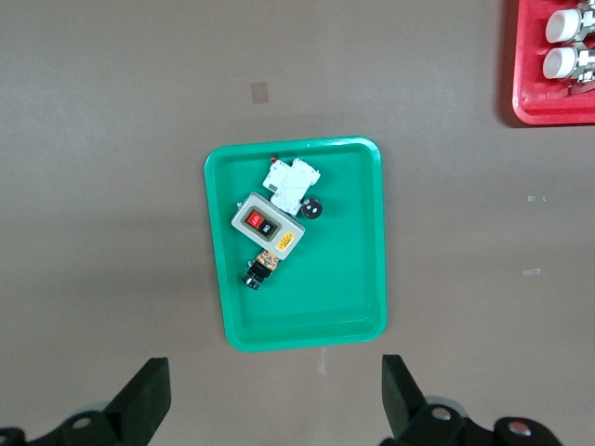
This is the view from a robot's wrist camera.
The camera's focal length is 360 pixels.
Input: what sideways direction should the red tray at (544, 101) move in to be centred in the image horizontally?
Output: left
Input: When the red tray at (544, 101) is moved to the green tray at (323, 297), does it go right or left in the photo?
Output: left
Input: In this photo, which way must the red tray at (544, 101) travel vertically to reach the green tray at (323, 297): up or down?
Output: down
